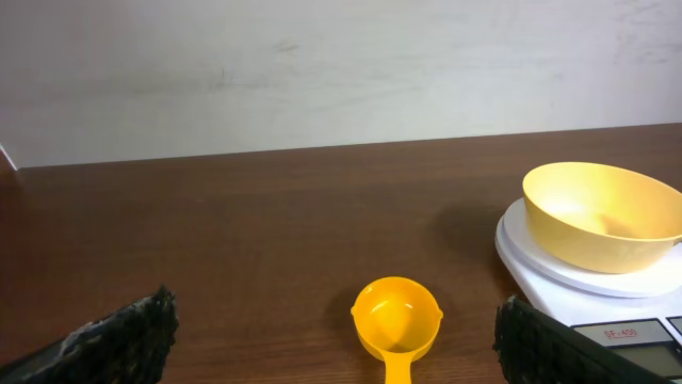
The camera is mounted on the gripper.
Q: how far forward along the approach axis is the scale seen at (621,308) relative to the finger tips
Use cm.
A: 12.7 centimeters
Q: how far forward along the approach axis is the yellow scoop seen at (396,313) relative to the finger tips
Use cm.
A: 14.3 centimeters
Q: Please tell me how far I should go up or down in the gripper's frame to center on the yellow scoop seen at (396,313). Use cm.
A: 14.3 centimeters down
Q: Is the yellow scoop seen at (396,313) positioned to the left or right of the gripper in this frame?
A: right
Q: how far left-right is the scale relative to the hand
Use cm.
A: 21.7 centimeters to the right
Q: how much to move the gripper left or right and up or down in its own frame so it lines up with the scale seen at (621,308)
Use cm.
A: 21.7 centimeters to the right / 12.4 centimeters down
